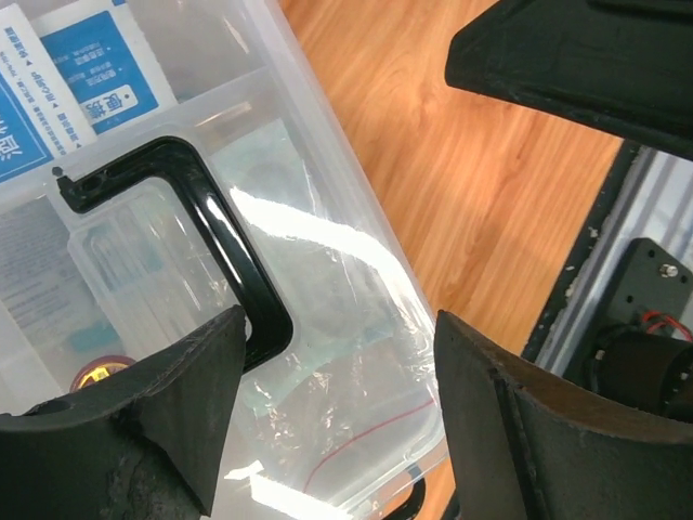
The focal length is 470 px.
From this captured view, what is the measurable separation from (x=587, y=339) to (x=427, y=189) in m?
0.172

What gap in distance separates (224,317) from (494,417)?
0.075 m

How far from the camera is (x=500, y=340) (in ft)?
1.091

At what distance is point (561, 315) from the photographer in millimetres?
367

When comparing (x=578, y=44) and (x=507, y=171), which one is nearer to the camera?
(x=578, y=44)

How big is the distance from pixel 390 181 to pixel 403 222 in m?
0.028

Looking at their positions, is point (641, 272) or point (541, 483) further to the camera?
point (641, 272)

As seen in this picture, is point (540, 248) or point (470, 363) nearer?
point (470, 363)

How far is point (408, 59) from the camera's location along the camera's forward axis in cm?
30.6

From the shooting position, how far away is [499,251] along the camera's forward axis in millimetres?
330

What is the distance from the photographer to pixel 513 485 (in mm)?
79

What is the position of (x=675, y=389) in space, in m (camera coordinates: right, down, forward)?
(0.208, 0.082, 0.295)

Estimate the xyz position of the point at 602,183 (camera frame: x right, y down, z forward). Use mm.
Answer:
(195, -58, 358)

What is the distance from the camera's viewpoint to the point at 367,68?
0.298 m

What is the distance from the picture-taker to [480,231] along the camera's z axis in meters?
0.325

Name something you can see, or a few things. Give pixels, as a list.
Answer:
- black handle (220, 228)

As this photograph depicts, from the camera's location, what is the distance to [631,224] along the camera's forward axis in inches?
14.40

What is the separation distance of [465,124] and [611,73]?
230 millimetres
